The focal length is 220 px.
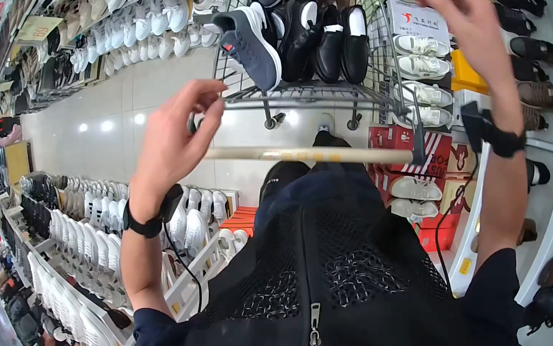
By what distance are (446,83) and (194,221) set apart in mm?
1424

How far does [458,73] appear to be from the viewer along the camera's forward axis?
27.20 inches

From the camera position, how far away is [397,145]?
878 millimetres

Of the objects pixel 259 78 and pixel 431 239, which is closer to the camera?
pixel 259 78

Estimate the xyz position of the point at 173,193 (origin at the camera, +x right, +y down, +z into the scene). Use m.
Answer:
(-0.150, 0.030, 0.298)

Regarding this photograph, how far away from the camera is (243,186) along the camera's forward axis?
1574 mm

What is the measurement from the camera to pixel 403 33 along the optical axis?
74.8 cm

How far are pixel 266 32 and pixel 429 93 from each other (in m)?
0.680

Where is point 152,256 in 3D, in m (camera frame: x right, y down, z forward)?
(-0.195, 0.130, 0.292)

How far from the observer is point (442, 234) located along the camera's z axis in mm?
1099

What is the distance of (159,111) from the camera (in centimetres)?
21.5

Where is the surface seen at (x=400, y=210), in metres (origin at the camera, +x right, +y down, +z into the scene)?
(0.567, 0.176, 0.898)

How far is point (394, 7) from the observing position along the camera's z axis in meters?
0.732

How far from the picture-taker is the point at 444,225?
42.50 inches

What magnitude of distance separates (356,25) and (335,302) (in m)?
0.680

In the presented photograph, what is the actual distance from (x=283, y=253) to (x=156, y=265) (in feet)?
0.722

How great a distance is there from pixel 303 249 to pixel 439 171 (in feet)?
3.277

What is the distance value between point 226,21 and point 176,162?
434 millimetres

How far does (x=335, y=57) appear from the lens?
1.998 feet
